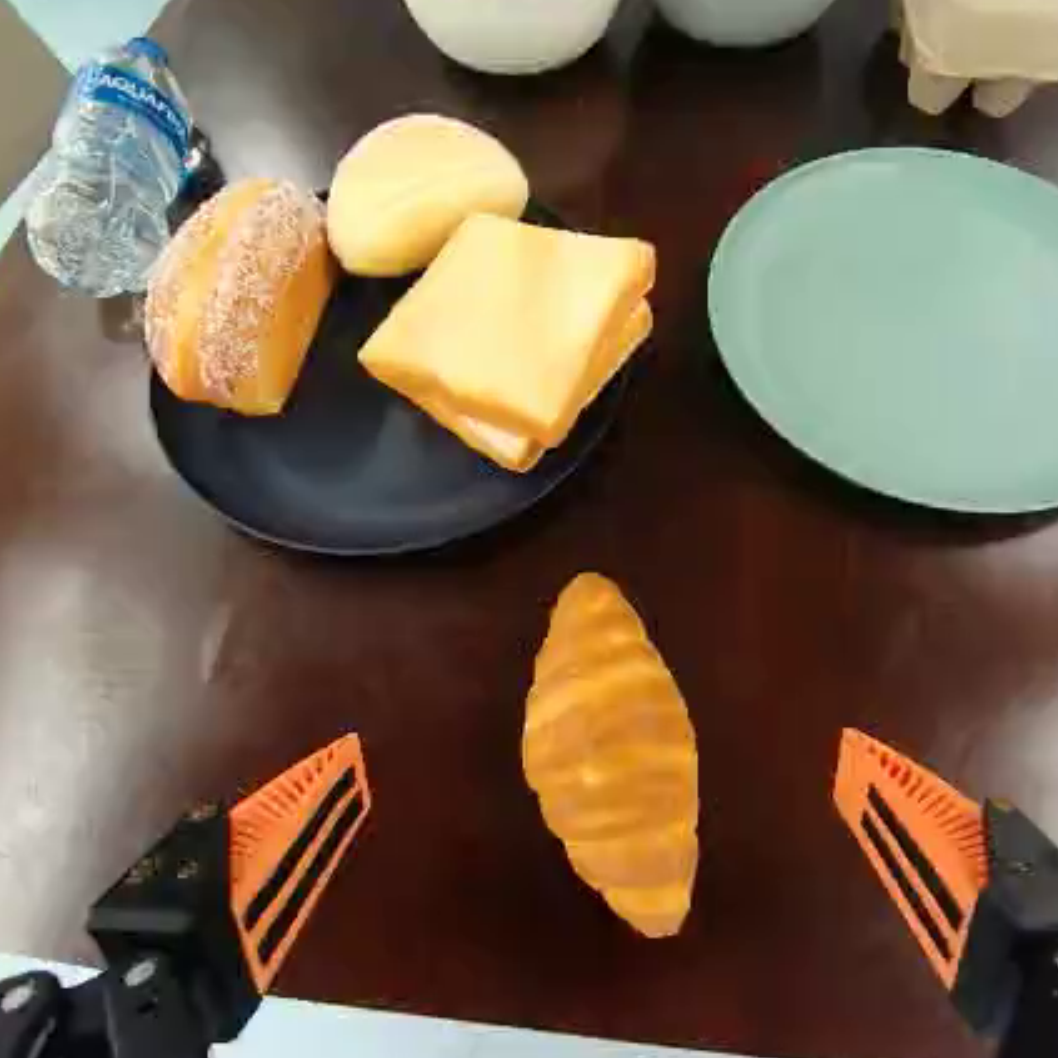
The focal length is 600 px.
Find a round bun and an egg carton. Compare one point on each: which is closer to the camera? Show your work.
Round bun: at (426, 196), depth ≈ 30.5 cm
Egg carton: at (986, 26), depth ≈ 35.1 cm
Compare the depths: 30.5 < 35.1
Closer: round bun
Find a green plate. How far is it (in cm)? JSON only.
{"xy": [944, 328], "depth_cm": 33.0}
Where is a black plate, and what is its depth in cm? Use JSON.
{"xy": [381, 451], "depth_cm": 31.1}
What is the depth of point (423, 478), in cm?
30.4
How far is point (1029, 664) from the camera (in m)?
0.270
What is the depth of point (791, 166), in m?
0.386
